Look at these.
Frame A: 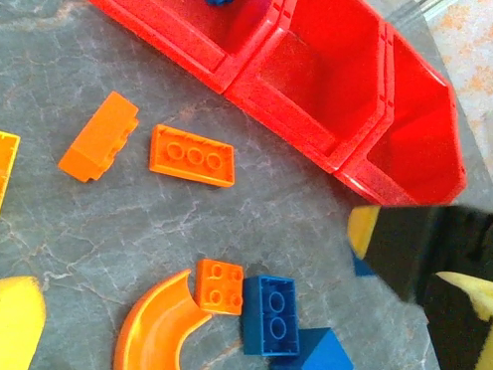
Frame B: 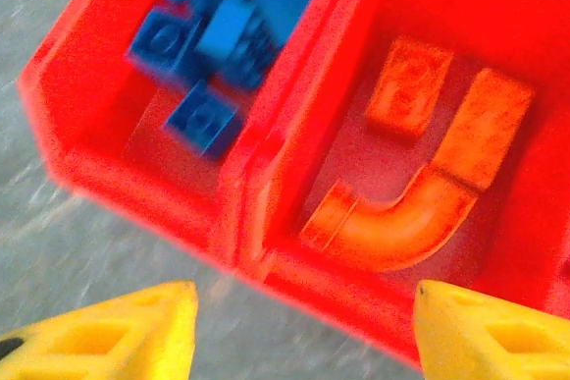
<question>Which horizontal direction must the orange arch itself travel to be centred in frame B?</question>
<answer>Left.</answer>
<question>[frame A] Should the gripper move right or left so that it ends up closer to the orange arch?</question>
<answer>Left.</answer>
